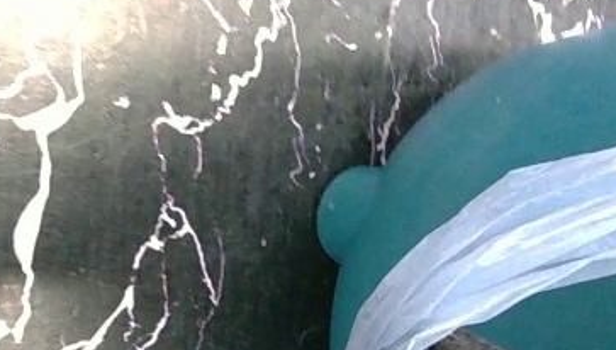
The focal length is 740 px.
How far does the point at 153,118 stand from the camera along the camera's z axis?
0.221m

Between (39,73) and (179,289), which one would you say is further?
(179,289)

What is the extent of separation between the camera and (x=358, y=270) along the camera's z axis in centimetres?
23.8

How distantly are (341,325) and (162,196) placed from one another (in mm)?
72

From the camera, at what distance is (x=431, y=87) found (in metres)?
0.291

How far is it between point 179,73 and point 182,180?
33mm

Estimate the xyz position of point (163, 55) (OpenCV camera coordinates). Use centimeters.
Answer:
(-4.4, -3.6, 22.1)

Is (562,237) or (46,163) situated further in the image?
(46,163)

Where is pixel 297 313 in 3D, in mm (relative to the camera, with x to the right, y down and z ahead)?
(-4, 50, 266)

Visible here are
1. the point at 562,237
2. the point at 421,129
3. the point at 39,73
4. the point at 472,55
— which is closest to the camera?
the point at 562,237

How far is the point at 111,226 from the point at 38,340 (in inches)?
1.60

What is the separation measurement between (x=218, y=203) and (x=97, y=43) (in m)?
0.065

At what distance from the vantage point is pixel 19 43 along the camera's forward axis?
7.61 inches

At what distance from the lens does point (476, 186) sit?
0.205 metres

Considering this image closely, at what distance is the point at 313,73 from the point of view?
0.256 m

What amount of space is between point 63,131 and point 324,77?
9.5 cm

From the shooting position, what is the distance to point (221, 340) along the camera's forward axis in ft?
0.809

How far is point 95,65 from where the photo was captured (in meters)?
0.208

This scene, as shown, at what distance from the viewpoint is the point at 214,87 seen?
0.233 meters

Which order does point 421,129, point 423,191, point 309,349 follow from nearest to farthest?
point 423,191, point 421,129, point 309,349

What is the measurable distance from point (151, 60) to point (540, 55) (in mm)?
116

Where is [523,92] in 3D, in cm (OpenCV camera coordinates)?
(5.8, -2.2, 21.8)

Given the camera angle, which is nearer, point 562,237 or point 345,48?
point 562,237
